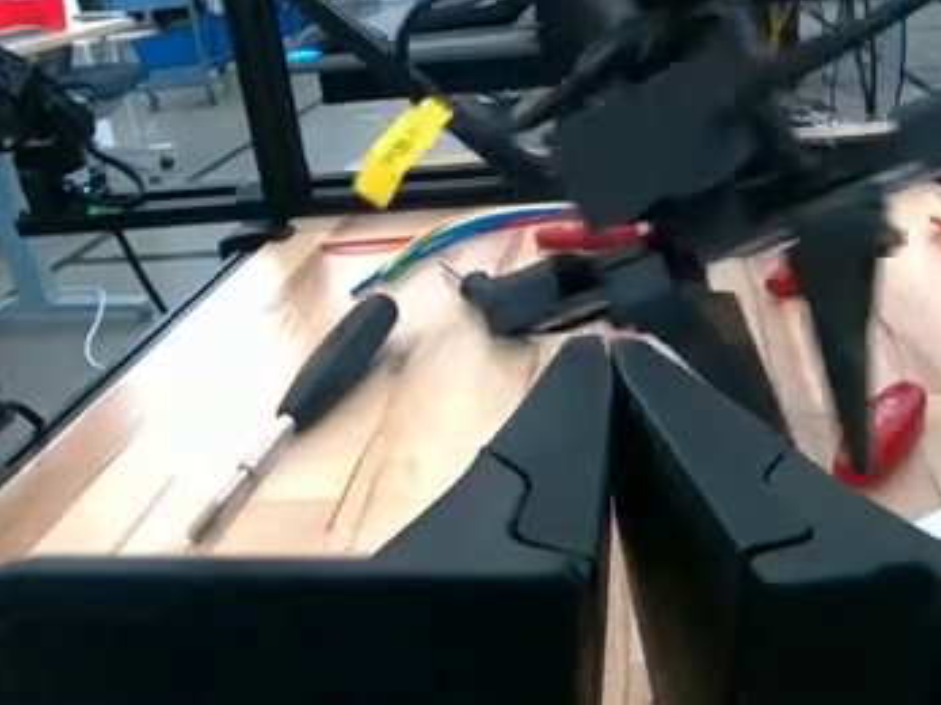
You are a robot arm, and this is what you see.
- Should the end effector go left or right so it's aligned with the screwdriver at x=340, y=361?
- left
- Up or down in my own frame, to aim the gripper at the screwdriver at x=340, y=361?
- down
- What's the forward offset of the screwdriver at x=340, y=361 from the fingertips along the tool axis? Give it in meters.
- roughly 0.342 m
